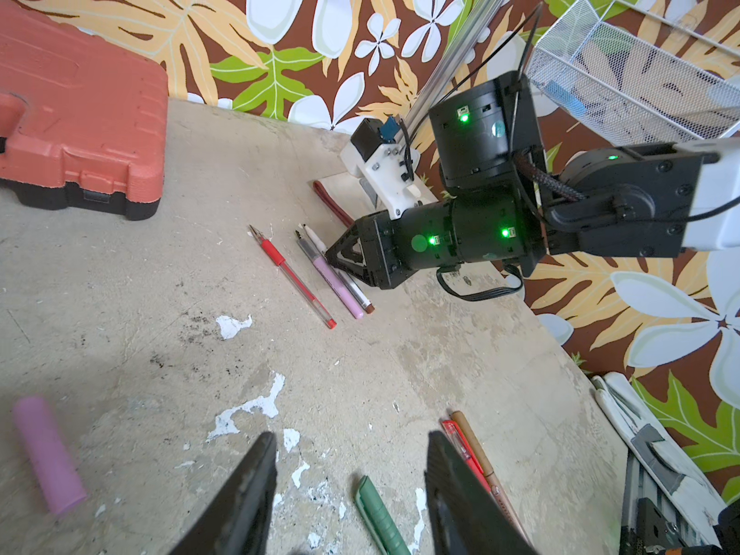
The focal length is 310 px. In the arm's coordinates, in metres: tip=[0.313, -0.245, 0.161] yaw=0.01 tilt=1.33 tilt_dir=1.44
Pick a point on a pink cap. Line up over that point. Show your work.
Pink cap: pixel (46, 454)
Where the gripper would land: (226, 543)
Error right in the image ≈ -0.100 m
Error up in the image ≈ 0.024 m
Image right, in the arm's axes = (cos(yaw), sin(yaw)) = (cos(0.01), sin(0.01)) = (1.000, 0.010)
Image up, in the arm's axes = (-sin(yaw), cos(yaw)) = (-0.010, 1.000)
Move = error right · image right + error up · image up = -0.100 · (1.000, 0.010) + 0.024 · (-0.010, 1.000) = (-0.100, 0.023) m
New position = tip + move = (0.313, -0.245) + (-0.100, 0.023) = (0.213, -0.222) m
Length of the move = √((-0.100)² + 0.023²) = 0.103 m
Lined up before moving (within 0.02 m)? 0.103 ≥ 0.02, so no
